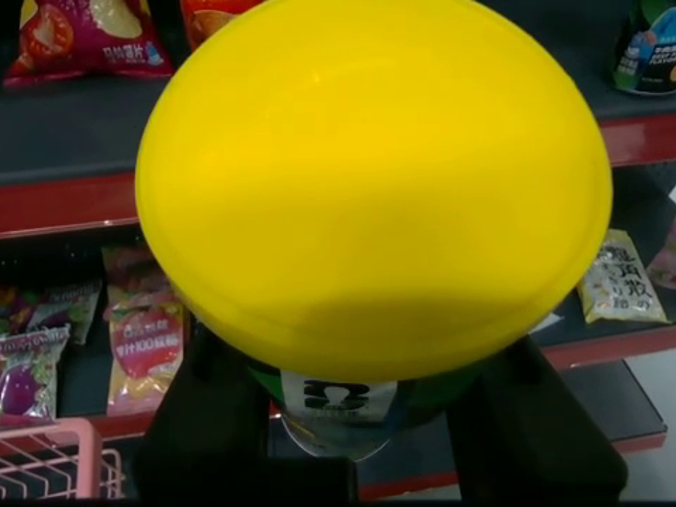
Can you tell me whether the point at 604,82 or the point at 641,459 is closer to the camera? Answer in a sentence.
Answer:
The point at 604,82 and the point at 641,459 differ in depth, and the closer of them is the point at 604,82.
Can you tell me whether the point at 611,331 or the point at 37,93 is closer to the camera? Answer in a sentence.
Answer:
The point at 611,331 and the point at 37,93 differ in depth, and the closer of them is the point at 37,93.
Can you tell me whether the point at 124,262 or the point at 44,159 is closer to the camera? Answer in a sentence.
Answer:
The point at 124,262 and the point at 44,159 differ in depth, and the closer of them is the point at 44,159.
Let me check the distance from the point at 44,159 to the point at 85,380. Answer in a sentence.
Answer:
The straight-line distance between the point at 44,159 and the point at 85,380 is 43.0 centimeters.
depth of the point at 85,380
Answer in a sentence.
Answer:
The point at 85,380 has a depth from the camera of 65.9 centimeters.
